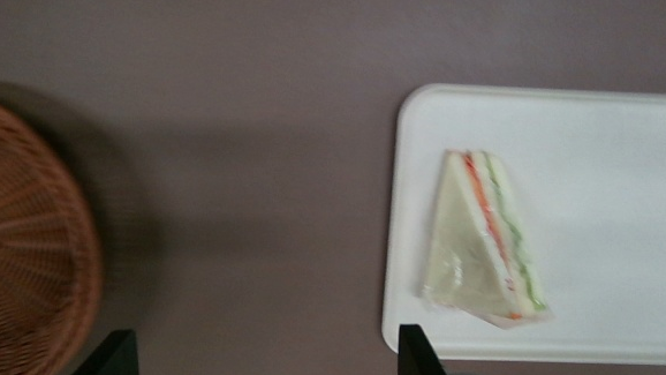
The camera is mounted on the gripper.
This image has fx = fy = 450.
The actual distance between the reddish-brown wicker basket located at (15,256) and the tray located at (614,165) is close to 0.563m.
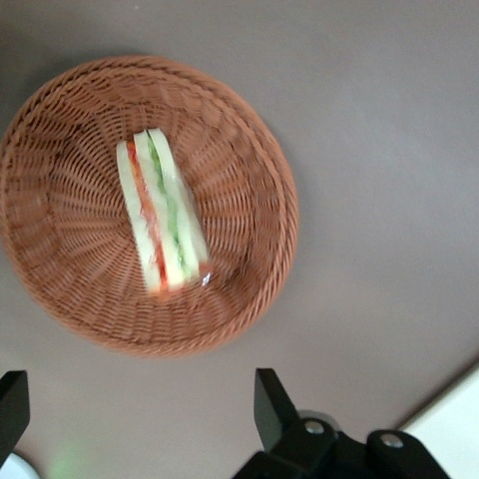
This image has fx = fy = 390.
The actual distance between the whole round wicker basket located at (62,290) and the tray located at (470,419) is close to 0.490m.
